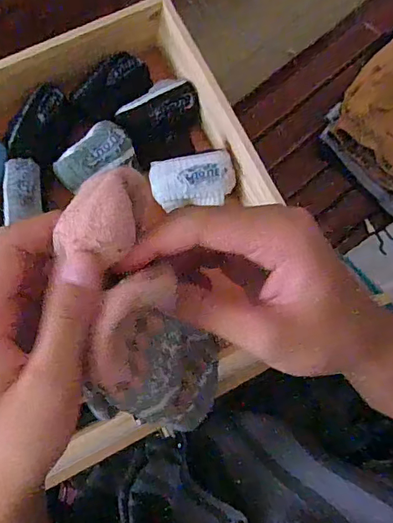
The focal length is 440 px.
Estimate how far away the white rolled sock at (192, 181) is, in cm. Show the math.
Opposite edges: (151, 190), (235, 174)
Real span ≈ 9.3 cm
Span in the image = sqrt((235 - 151)^2 + (190 - 174)^2) = 86 px
Distance from the camera = focal length * real span / span in the image = 440 * 9.3 / 86 = 47.6 cm
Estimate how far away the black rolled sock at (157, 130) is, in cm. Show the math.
Opposite edges: (121, 128), (195, 87)
Real span ≈ 9.4 cm
Span in the image = sqrt((195 - 121)^2 + (128 - 87)^2) = 85 px
Distance from the camera = focal length * real span / span in the image = 440 * 9.4 / 85 = 48.7 cm
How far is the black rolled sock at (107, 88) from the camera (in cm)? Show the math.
Opposite edges: (78, 114), (144, 62)
Real span ≈ 9.5 cm
Span in the image = sqrt((144 - 78)^2 + (114 - 62)^2) = 84 px
Distance from the camera = focal length * real span / span in the image = 440 * 9.5 / 84 = 49.8 cm
